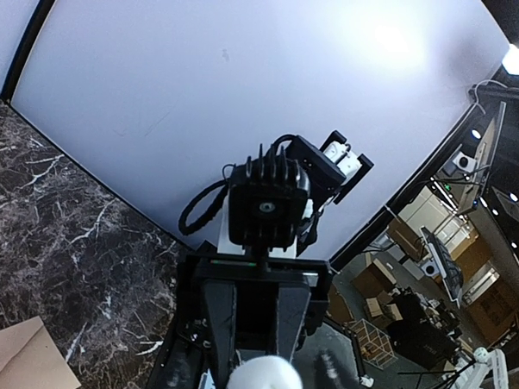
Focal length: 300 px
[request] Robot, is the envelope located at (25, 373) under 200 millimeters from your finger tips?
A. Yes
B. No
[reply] B. No
